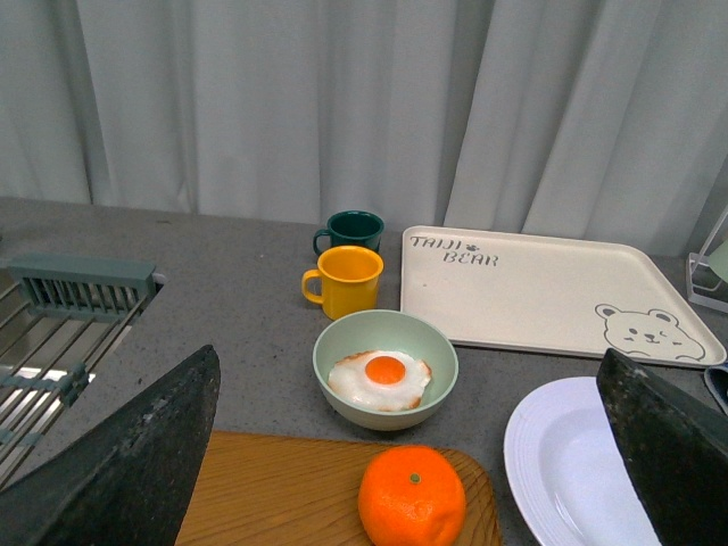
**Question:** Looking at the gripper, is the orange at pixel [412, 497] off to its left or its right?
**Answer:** right

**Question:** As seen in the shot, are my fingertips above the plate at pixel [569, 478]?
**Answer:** yes

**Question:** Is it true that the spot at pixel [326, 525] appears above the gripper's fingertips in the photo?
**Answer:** no

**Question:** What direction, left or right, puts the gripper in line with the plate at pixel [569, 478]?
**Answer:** right

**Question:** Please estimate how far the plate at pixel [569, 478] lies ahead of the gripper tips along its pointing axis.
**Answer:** 6.6 inches

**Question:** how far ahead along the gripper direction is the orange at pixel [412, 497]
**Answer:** 4.2 inches

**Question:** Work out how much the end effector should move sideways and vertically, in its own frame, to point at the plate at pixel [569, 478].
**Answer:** right by 6.5 inches; down by 10.6 inches

